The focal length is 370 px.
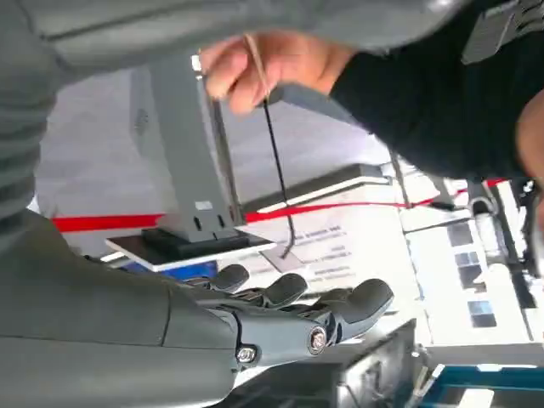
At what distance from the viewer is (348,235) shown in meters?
5.087

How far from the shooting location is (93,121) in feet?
7.553

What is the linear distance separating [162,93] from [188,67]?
0.176m

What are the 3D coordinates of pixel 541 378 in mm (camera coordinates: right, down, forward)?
(2277, 1475, 3027)

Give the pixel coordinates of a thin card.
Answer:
[258, 64]

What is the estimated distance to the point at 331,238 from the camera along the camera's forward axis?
5.065m

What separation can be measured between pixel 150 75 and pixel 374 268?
14.525 feet

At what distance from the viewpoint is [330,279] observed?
5011 millimetres

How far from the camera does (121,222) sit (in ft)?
4.158

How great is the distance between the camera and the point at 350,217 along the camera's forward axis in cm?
510.9

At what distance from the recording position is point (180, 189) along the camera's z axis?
121.6 cm

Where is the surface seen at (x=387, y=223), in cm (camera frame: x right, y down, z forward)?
(164.0, 27.2, 521.3)

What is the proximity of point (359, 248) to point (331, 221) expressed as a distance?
53.2 centimetres

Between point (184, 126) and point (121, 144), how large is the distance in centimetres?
167.8

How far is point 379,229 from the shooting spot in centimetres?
514.3
